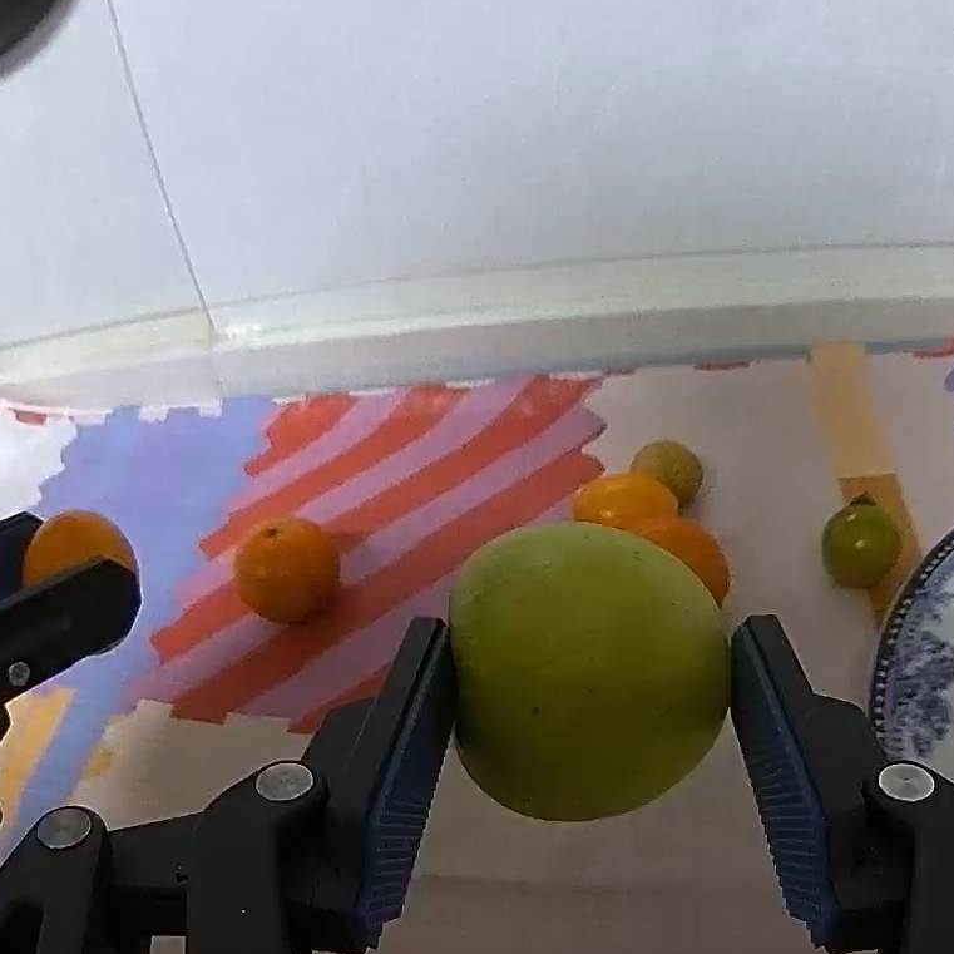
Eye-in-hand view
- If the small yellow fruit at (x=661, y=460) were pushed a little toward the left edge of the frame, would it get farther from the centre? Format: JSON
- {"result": "no"}
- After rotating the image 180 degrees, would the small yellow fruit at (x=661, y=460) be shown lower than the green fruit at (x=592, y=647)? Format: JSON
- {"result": "yes"}
